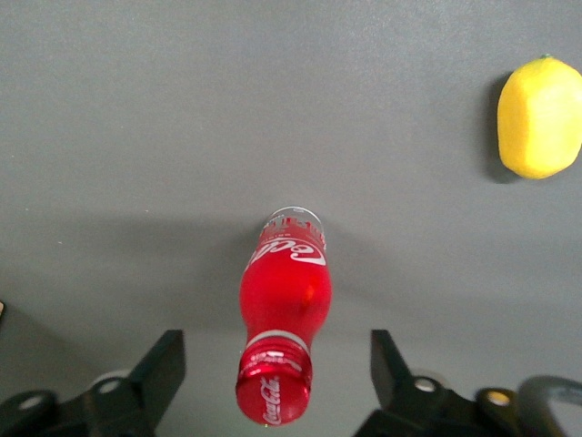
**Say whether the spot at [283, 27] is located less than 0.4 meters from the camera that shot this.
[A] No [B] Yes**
[B]

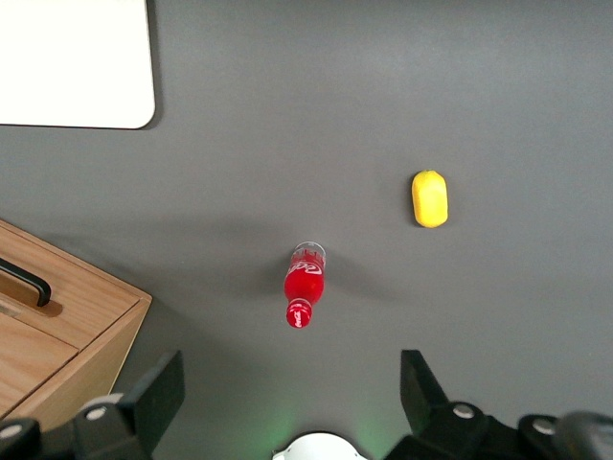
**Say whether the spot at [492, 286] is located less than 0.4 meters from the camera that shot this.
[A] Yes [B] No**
[B]

